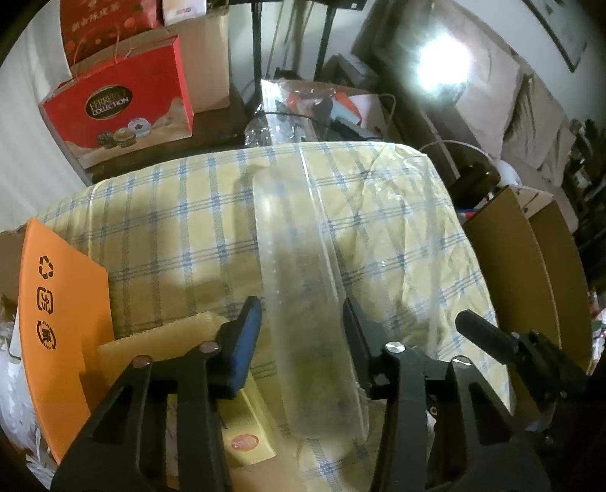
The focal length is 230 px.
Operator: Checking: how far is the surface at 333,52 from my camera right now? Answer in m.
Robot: Approx. 0.693 m
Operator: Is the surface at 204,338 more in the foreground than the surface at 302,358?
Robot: Yes
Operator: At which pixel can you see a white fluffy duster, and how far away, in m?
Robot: Not in view
